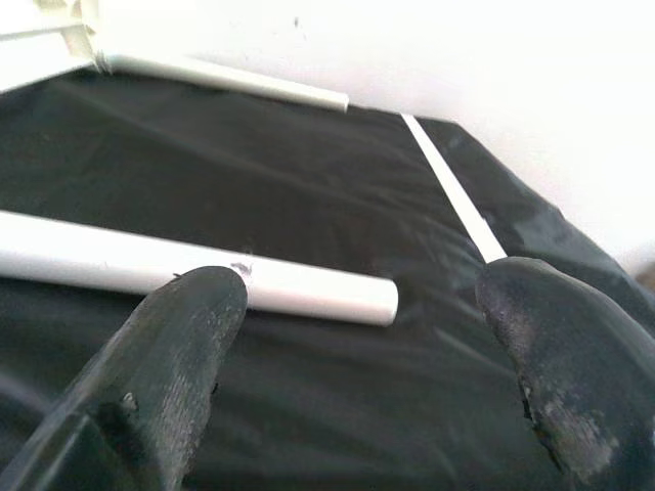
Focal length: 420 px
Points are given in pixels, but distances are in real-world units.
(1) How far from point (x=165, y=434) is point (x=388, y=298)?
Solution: 0.187 meters
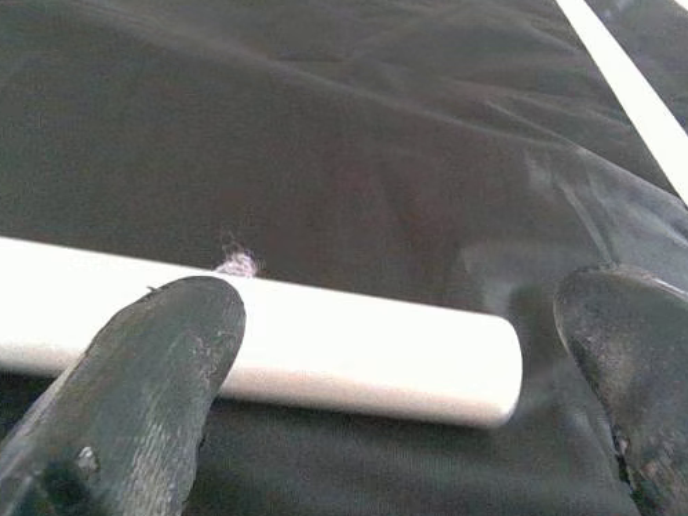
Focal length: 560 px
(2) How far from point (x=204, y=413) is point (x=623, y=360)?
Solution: 0.060 meters
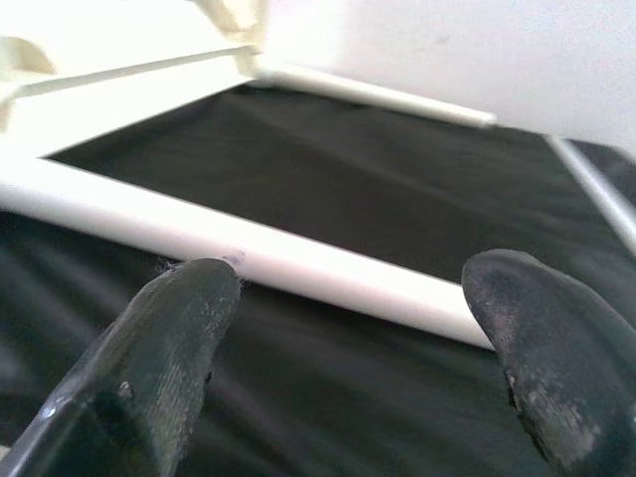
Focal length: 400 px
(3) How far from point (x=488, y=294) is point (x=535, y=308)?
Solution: 0.014 meters
